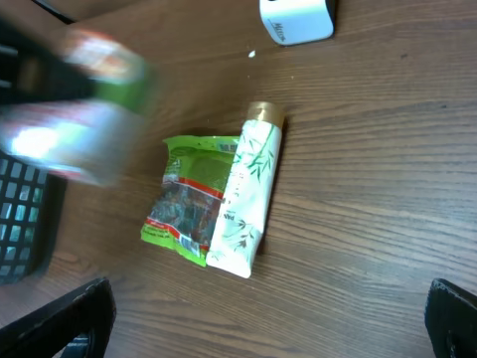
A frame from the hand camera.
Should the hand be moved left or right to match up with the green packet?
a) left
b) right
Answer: a) left
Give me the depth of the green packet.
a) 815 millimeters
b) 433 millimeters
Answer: b) 433 millimeters
